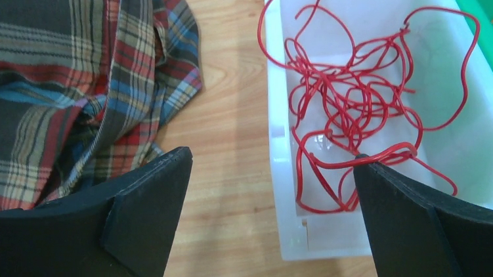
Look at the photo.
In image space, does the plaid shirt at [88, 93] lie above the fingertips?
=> yes
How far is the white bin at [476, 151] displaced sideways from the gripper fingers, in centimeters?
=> right: 10.9
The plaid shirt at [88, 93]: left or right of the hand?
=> left
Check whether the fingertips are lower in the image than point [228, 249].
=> no
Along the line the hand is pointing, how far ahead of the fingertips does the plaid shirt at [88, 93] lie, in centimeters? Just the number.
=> 6.1
